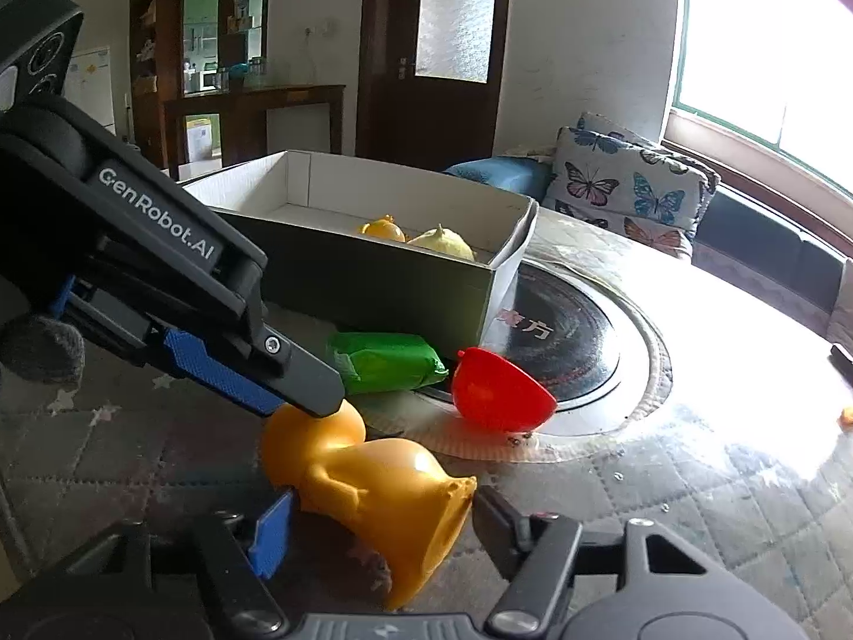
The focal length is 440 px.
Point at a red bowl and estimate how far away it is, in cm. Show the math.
Location: (499, 393)
Edges: (454, 371), (538, 428)
Apparent span = √((538 - 454)² + (428 - 371)²) = 102 px
Real span ≈ 5.6 cm
Depth = focal length × real span / apparent span = 440 × 5.6 / 102 = 24.2 cm
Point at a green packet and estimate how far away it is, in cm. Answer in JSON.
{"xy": [387, 363], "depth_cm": 23.9}
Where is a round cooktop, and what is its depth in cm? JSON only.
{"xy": [563, 334], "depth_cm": 33.0}
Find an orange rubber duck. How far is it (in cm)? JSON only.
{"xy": [375, 487], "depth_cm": 13.3}
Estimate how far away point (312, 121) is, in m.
2.341
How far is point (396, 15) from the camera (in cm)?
185.9
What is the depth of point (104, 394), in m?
0.243
